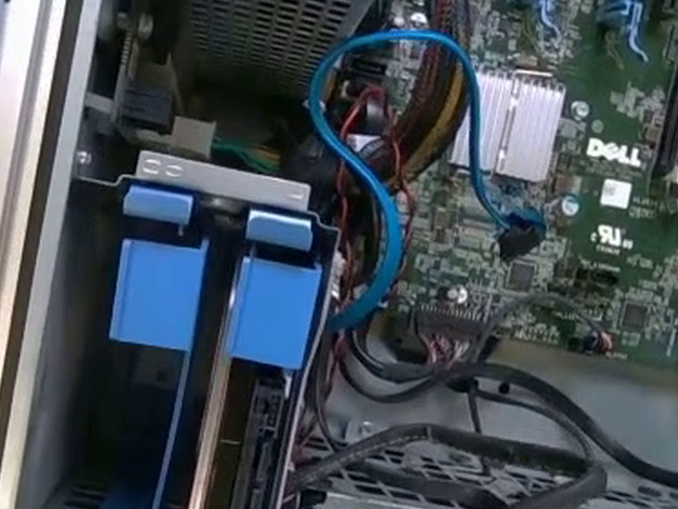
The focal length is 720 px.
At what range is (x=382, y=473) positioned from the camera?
0.273 m

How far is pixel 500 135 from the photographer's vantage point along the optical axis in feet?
1.089

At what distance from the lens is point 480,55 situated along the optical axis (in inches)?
13.19

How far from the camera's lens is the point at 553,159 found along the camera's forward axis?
34.2 cm

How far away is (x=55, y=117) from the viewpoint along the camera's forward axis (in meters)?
0.162

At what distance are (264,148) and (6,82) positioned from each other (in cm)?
11.9

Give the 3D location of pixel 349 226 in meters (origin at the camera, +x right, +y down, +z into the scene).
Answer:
(0.003, -0.009, 0.251)

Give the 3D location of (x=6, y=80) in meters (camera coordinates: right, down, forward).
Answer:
(-0.147, -0.077, 0.311)

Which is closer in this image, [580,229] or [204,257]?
[204,257]

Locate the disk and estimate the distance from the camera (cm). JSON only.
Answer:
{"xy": [217, 431], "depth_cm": 18.7}

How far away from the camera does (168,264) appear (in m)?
0.180

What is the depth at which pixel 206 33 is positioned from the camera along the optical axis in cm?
24.3

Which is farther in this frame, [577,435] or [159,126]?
[577,435]

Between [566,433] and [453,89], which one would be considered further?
[566,433]

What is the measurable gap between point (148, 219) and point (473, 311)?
0.192 m

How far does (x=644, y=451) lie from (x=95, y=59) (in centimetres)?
31.4

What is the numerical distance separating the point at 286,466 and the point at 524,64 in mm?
223

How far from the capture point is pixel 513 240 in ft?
1.094
